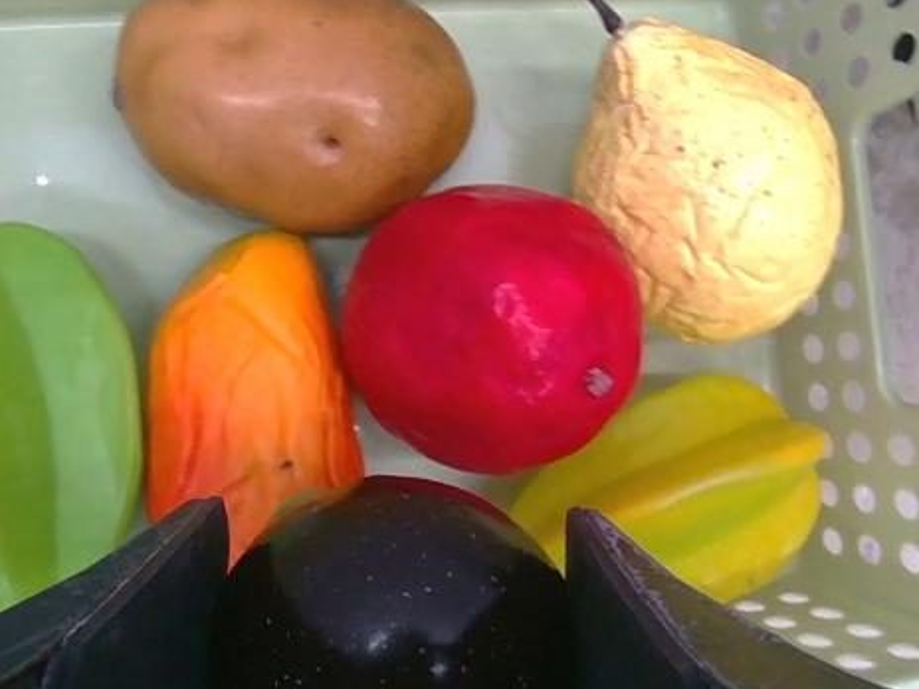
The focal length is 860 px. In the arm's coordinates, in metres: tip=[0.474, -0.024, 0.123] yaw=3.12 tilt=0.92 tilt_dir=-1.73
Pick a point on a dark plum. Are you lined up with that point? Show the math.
Dark plum: at (389, 684)
Going straight down, the gripper lands at: (396, 521)
Offset right in the picture: about -0.005 m
Offset up in the picture: about -0.018 m
Picture right, in the arm's axes = (cos(yaw), sin(yaw)) = (cos(3.12), sin(3.12)) = (-1.000, 0.022)
Picture up, in the arm's axes = (-sin(yaw), cos(yaw)) = (-0.022, -1.000)
Move = offset right * picture right + offset up * picture up = -0.005 * (-1.000, 0.022) + (-0.018) * (-0.022, -1.000) = (0.005, 0.018) m
Goal = tip + move = (0.474, -0.024) + (0.005, 0.018) = (0.479, -0.006) m
Distance to move = sqrt(0.005^2 + 0.018^2) = 0.019 m
Lined up (within 0.02 m)? 0.019 < 0.02, so yes
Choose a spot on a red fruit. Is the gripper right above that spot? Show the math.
Red fruit: at (494, 311)
Going straight down, the gripper lands at: (396, 521)
Offset right in the picture: about 0.025 m
Offset up in the picture: about 0.042 m
Picture right, in the arm's axes = (cos(yaw), sin(yaw)) = (cos(3.12), sin(3.12)) = (-1.000, 0.022)
Picture up, in the arm's axes = (-sin(yaw), cos(yaw)) = (-0.022, -1.000)
Move = offset right * picture right + offset up * picture up = 0.025 * (-1.000, 0.022) + 0.042 * (-0.022, -1.000) = (-0.026, -0.041) m
Goal = tip + move = (0.474, -0.024) + (-0.026, -0.041) = (0.448, -0.065) m
Distance to move = sqrt((-0.026)^2 + (-0.041)^2) = 0.049 m
Lined up (within 0.02 m)? 0.049 >= 0.02, so no
